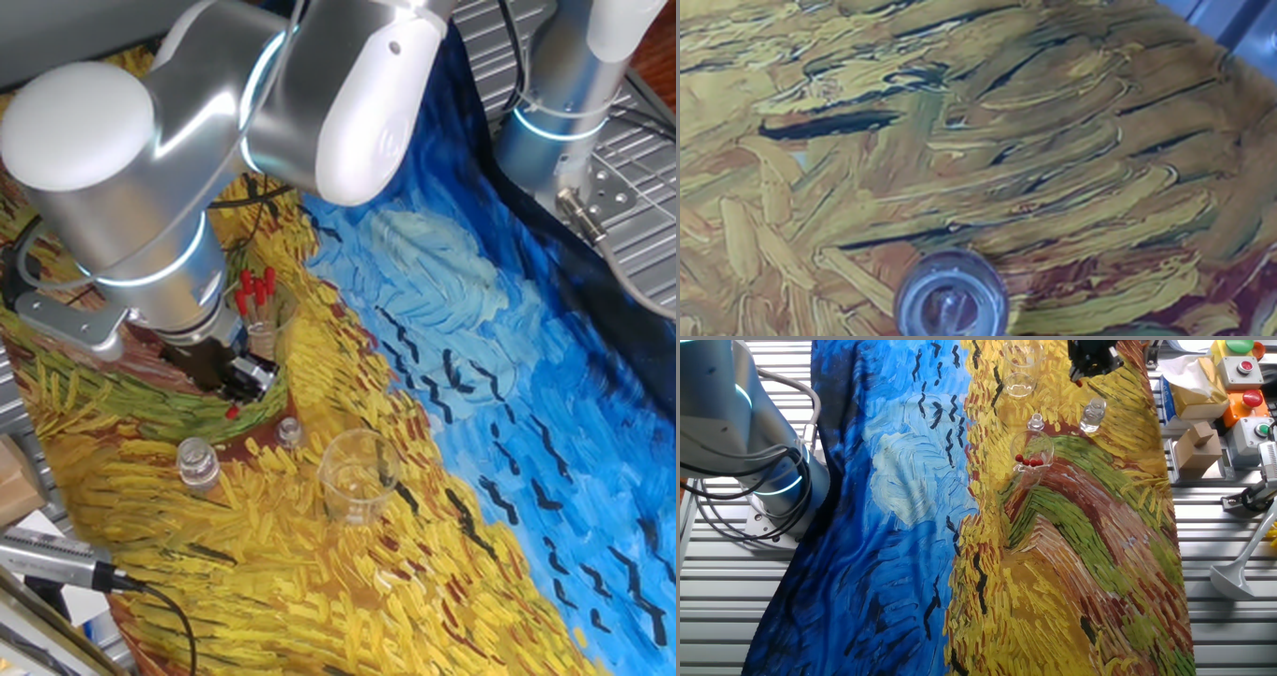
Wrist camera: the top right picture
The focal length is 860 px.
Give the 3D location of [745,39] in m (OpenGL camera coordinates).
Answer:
(-0.106, 0.058, -0.388)

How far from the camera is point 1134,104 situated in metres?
0.386

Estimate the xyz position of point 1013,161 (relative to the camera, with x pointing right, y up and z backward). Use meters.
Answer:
(0.015, 0.003, -0.385)

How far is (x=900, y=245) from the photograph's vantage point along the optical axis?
385 millimetres

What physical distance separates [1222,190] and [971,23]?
13.2cm

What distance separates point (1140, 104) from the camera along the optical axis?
38.6 cm

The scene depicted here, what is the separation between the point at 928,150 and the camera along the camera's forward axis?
1.266 feet

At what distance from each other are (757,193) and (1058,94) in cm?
14.3

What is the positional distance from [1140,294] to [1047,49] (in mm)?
116

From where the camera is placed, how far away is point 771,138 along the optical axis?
1.269ft

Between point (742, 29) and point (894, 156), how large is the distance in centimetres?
9.1

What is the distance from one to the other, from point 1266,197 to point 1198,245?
3.6 cm

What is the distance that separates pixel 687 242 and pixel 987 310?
15.5 centimetres

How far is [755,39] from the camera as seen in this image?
0.388 metres

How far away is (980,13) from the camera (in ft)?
1.271

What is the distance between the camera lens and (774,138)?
15.23 inches

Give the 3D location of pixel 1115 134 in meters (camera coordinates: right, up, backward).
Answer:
(0.060, 0.015, -0.386)

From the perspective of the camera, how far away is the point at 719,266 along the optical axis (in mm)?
386
